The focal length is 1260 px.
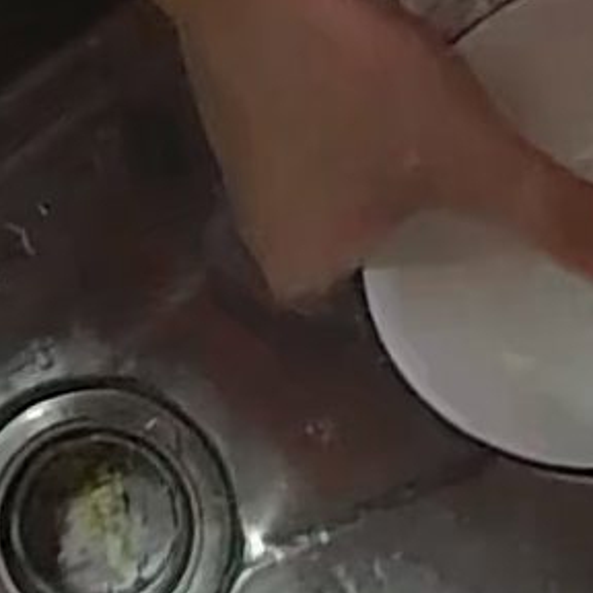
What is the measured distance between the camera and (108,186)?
0.51 m

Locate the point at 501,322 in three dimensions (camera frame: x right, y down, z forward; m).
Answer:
(0.053, 0.006, 0.338)

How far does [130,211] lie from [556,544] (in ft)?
0.70

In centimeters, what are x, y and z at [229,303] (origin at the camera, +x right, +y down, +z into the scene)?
(-2.8, 0.3, 52.5)

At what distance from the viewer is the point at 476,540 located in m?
0.52

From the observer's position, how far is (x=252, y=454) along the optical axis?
0.52 meters

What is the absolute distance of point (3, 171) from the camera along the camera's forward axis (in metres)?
0.51

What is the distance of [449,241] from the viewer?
0.34 meters

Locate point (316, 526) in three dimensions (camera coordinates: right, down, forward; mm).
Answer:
(7, 91, 521)

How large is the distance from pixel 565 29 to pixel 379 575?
0.816 ft

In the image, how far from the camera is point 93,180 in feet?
1.68

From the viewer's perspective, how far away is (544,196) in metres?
0.33

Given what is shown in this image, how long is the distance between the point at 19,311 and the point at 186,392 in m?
0.08

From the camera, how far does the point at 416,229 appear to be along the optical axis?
341 millimetres

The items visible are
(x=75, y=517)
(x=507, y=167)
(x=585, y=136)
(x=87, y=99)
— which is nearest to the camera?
(x=507, y=167)

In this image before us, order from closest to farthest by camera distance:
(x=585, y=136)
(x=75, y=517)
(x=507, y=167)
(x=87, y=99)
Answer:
(x=507, y=167)
(x=585, y=136)
(x=87, y=99)
(x=75, y=517)

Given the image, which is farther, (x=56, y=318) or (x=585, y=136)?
(x=56, y=318)

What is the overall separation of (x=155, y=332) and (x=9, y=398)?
0.214ft

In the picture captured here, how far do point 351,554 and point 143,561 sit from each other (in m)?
0.10

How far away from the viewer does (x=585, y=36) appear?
0.35 metres

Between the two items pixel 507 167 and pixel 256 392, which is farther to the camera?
pixel 256 392

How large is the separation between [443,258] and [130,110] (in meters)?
0.21
